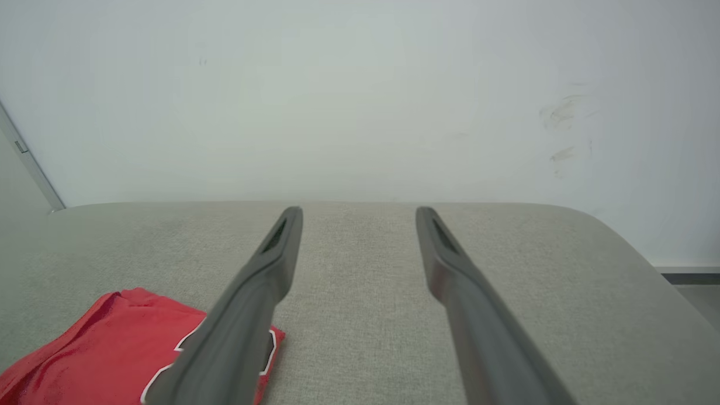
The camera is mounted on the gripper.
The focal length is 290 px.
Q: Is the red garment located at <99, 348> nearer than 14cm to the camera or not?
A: No
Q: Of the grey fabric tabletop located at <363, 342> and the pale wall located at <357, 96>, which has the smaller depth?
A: grey fabric tabletop
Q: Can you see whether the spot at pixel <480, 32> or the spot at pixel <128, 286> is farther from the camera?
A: spot at pixel <480, 32>
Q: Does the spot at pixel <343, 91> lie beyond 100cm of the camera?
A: No
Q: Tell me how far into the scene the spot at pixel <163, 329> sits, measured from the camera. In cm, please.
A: 26.9
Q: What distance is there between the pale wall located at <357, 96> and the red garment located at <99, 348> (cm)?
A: 54.7
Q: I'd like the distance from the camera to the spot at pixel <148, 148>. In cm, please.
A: 71.7
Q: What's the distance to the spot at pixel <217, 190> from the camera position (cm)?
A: 75.0
